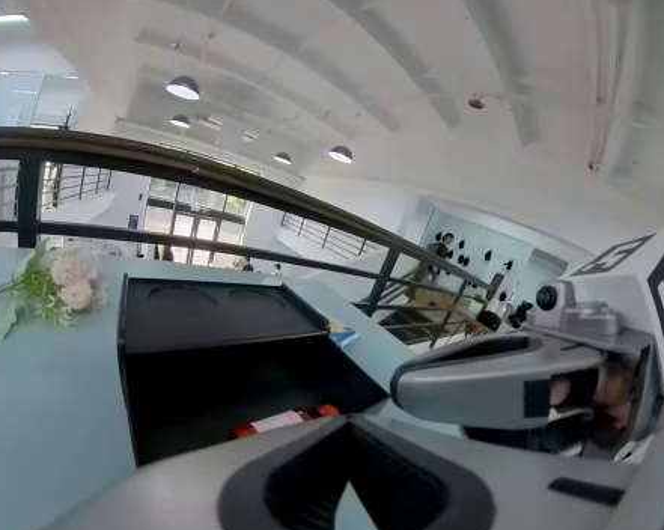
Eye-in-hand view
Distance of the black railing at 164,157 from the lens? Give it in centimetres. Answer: About 46.6 cm
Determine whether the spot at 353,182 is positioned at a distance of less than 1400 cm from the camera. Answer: Yes
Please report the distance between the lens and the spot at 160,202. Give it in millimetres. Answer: About 4086 mm
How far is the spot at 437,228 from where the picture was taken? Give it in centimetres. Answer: About 617.8 cm
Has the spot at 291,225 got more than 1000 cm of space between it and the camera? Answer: No
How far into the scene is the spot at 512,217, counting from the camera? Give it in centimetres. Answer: About 345.3 cm
